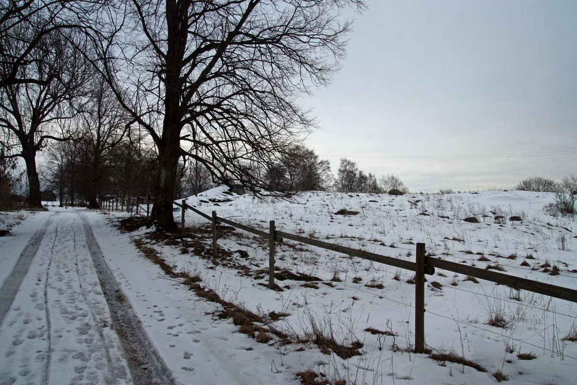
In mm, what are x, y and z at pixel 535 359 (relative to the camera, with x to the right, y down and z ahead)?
(2410, 1631, 3088)

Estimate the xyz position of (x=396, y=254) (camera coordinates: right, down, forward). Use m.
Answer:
(3.14, 1.80, 9.20)

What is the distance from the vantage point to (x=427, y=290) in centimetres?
600

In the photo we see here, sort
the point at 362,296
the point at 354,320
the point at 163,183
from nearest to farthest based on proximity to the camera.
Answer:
1. the point at 354,320
2. the point at 362,296
3. the point at 163,183

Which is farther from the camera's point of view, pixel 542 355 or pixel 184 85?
pixel 184 85

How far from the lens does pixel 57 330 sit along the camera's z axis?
3.62m

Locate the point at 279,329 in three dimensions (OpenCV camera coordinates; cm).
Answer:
(-12, 171, 396)

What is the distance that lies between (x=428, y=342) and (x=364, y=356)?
36.2 inches

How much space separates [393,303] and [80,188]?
43.5 meters

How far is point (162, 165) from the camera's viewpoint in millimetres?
11008

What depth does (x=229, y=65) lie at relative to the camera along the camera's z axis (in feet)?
30.4

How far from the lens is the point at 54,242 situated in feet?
30.3

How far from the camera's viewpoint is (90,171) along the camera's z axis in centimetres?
3288

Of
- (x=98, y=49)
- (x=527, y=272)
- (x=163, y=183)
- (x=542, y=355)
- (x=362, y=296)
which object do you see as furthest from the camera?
(x=163, y=183)

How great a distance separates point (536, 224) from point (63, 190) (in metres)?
61.0

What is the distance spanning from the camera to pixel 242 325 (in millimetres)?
4051

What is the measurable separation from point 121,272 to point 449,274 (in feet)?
23.4

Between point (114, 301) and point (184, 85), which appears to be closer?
point (114, 301)

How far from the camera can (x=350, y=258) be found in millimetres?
8969

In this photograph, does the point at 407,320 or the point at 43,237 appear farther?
the point at 43,237

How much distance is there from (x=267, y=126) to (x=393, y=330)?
737 centimetres

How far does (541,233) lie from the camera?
1241cm

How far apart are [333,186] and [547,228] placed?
203ft
